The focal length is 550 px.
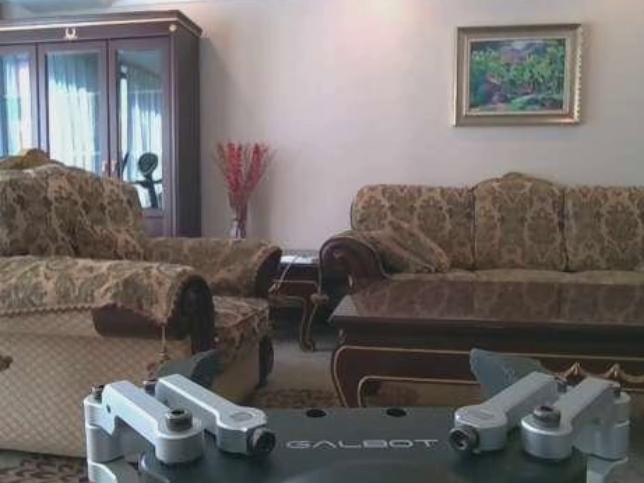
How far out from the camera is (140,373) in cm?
167.3

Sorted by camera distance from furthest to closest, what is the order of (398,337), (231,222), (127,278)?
(231,222), (398,337), (127,278)

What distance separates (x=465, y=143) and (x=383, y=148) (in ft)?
1.770

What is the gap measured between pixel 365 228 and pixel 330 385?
118.2 cm

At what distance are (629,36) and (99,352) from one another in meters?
3.524

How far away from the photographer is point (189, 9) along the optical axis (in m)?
3.844

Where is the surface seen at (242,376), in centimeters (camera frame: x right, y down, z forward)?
(-31.4, 52.9, 216.3)

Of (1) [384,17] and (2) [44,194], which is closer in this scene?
(2) [44,194]

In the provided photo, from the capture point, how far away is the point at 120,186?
2390 mm

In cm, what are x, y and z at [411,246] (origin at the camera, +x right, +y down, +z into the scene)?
(47.9, 2.6, 296.8)

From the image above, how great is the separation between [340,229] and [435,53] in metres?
1.320

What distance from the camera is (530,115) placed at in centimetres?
353.3

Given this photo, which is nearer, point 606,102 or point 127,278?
point 127,278

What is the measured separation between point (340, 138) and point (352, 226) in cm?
64.0

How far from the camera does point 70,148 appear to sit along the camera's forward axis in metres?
3.676

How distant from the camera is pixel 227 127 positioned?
3.859 metres

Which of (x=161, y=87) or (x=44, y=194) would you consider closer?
(x=44, y=194)

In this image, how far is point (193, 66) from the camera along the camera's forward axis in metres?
3.727

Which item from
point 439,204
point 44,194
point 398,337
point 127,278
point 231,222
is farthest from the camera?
point 231,222

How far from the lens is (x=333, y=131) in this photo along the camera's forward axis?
12.293 feet

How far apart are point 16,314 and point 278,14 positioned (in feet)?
9.492

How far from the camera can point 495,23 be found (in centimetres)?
353.4

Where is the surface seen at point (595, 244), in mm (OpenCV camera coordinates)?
(1585, 20, 3191)
